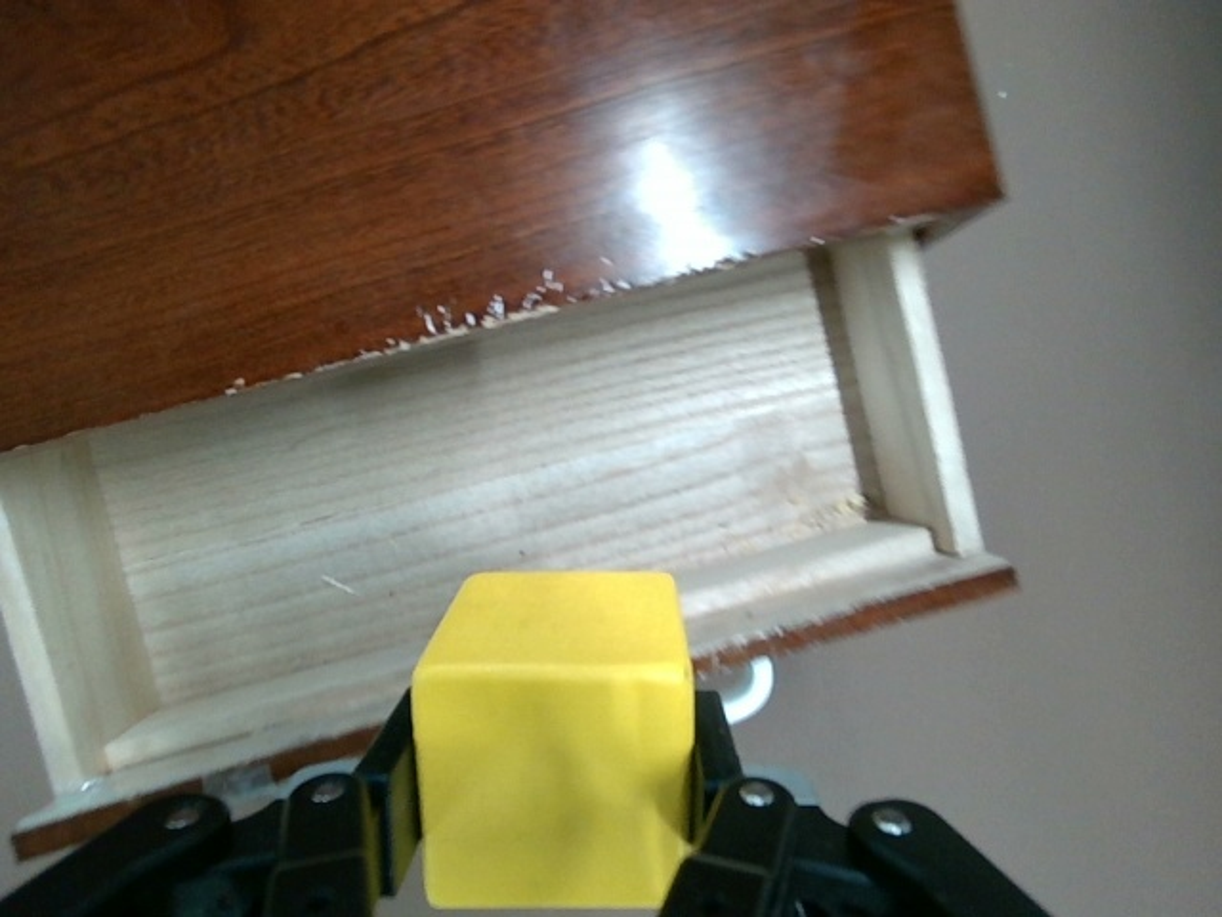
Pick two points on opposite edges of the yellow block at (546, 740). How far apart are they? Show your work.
True span ≈ 4.9 cm
Opposite edges: (415, 740), (694, 740)
Span in the image = 694 - 415 = 279 px
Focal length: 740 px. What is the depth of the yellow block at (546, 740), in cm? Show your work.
Distance = focal length * true span / span in the image = 740 * 4.9 / 279 = 13.0 cm
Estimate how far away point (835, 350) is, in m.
0.309
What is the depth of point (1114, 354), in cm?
44.7
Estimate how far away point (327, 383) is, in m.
0.296
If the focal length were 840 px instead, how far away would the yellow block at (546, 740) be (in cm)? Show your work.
Distance = focal length * true span / span in the image = 840 * 4.9 / 279 = 14.8 cm
